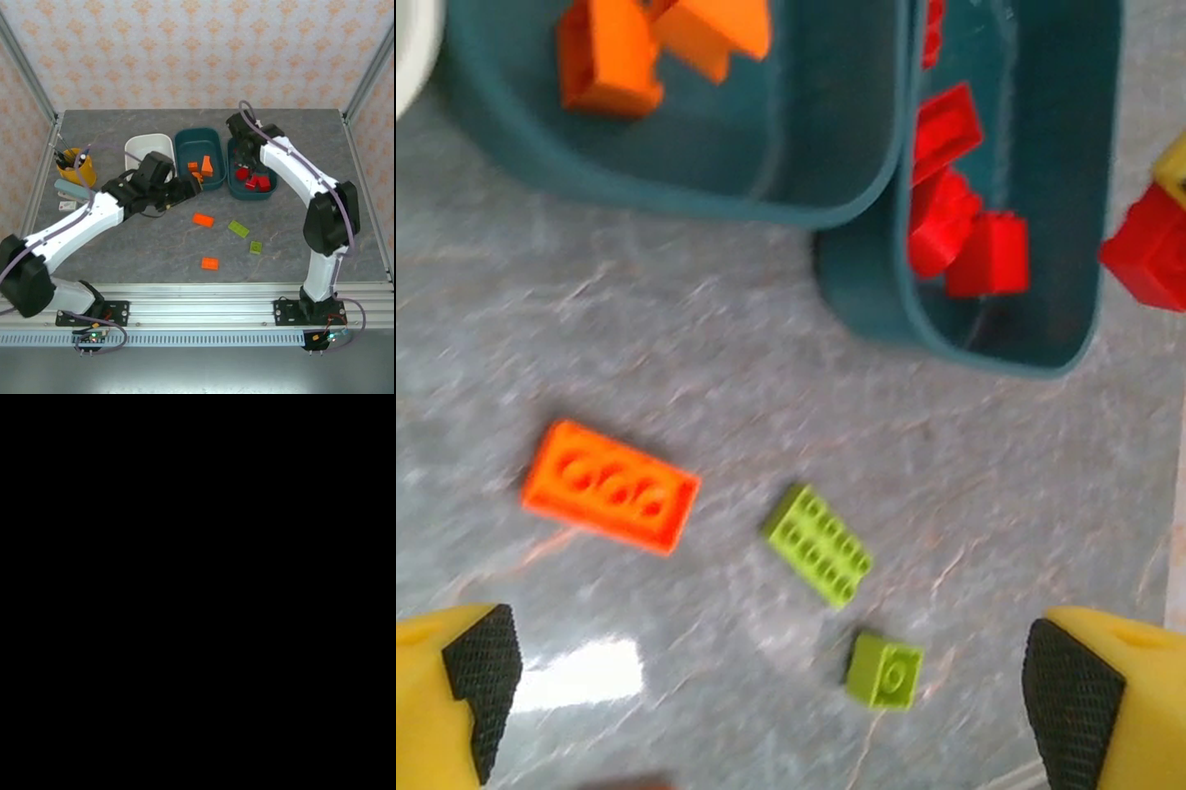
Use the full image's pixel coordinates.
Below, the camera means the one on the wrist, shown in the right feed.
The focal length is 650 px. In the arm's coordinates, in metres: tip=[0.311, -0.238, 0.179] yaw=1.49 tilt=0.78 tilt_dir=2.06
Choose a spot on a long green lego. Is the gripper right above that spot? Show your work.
Long green lego: at (820, 540)
Where the gripper would land: (470, 477)
Error right in the picture ~ 0.152 m
Error up in the picture ~ -0.048 m
Picture right, in the arm's axes = (cos(yaw), sin(yaw)) = (cos(1.49), sin(1.49)) = (0.081, 0.997)
Picture up, in the arm's axes = (-sin(yaw), cos(yaw)) = (-0.997, 0.081)
Move = error right * picture right + error up * picture up = 0.152 * (0.081, 0.997) + (-0.048) * (-0.997, 0.081) = (0.060, 0.148) m
Target = tip + move = (0.311, -0.238) + (0.060, 0.148) = (0.371, -0.090) m
Distance to move = sqrt(0.060**2 + 0.148**2) = 0.160 m
Lined up (within 0.02 m)? 0.160 >= 0.02, so no
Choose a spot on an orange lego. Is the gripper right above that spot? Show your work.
Orange lego: at (609, 484)
Where the gripper would land: (470, 477)
Error right in the picture ~ 0.048 m
Error up in the picture ~ -0.007 m
Picture right, in the arm's axes = (cos(yaw), sin(yaw)) = (cos(1.49), sin(1.49)) = (0.081, 0.997)
Picture up, in the arm's axes = (-sin(yaw), cos(yaw)) = (-0.997, 0.081)
Move = error right * picture right + error up * picture up = 0.048 * (0.081, 0.997) + (-0.007) * (-0.997, 0.081) = (0.011, 0.047) m
Target = tip + move = (0.311, -0.238) + (0.011, 0.047) = (0.322, -0.191) m
Distance to move = sqrt(0.011**2 + 0.047**2) = 0.048 m
Lined up (within 0.02 m)? 0.048 >= 0.02, so no
